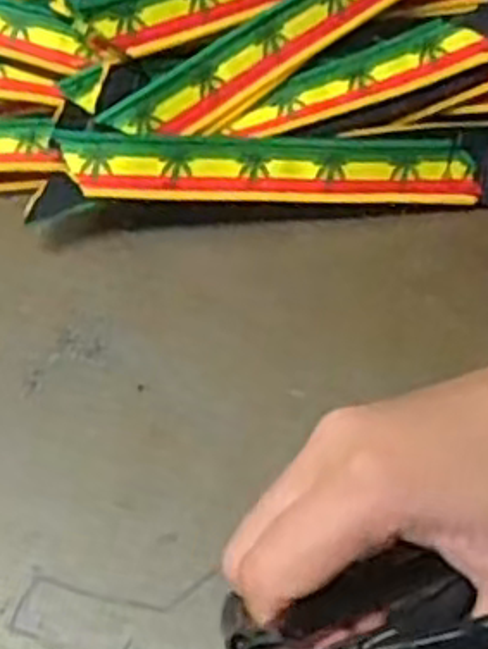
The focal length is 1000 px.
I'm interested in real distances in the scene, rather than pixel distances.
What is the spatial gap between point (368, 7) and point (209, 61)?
71mm

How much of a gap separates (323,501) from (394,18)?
248 millimetres

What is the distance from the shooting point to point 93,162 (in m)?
0.397

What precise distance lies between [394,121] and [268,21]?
6.8 centimetres

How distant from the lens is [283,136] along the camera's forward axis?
1.345ft

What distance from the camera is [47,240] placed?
423 millimetres

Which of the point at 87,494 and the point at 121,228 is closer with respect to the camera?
the point at 87,494

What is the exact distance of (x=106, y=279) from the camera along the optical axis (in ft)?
1.358

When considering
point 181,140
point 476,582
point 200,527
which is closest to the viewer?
point 476,582

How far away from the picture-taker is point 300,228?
1.404ft

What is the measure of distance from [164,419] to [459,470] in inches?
6.20

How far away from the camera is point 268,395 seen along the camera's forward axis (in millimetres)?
390

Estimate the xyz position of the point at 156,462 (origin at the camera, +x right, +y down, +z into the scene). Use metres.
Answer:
(-0.033, 0.051, 0.376)

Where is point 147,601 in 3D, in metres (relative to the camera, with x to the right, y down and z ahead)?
(-0.033, 0.095, 0.347)

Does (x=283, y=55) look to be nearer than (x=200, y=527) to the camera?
No

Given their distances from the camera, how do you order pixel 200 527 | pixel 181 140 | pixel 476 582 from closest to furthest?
pixel 476 582 → pixel 200 527 → pixel 181 140

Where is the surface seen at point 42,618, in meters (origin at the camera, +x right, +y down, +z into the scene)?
(-0.069, 0.100, 0.345)

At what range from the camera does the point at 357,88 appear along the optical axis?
0.418 metres

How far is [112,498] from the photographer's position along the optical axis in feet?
1.210

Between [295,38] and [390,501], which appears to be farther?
[295,38]

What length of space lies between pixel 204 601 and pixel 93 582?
39mm

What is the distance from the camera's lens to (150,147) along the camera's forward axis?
398 mm

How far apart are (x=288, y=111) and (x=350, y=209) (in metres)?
0.049
